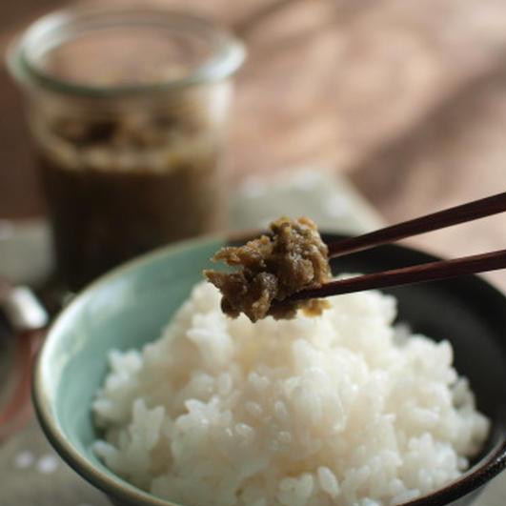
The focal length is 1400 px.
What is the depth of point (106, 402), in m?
0.358
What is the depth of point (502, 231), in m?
0.500
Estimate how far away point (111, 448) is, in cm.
34.8
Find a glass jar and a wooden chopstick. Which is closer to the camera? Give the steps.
Glass jar: pixel (127, 129), depth ~ 44.0 cm
Wooden chopstick: pixel (467, 265), depth ~ 30.9 cm
Depths: 30.9 < 44.0
Answer: wooden chopstick
